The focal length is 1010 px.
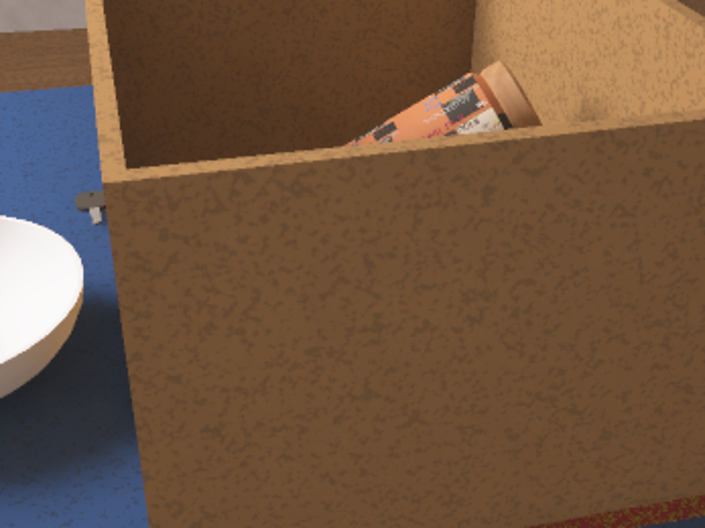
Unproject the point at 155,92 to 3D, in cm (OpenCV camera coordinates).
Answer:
(-14.8, -12.9, 75.3)

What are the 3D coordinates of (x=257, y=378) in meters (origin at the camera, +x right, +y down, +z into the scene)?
(-0.040, 0.048, 0.419)

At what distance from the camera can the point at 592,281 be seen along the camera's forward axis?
1.431ft

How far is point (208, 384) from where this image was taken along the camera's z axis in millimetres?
414

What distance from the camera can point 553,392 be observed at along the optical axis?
46.7 centimetres

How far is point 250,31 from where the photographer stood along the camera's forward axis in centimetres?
74.6

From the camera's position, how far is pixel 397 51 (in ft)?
2.58

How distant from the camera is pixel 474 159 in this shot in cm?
38.8

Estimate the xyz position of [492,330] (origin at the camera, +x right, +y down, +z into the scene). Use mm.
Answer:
(60, 28, 437)

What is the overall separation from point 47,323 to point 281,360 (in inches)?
10.46

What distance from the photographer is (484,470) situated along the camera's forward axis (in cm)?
48.3

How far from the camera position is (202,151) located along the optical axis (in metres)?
0.79

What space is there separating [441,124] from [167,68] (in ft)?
0.85

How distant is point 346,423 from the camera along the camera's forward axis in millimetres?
445
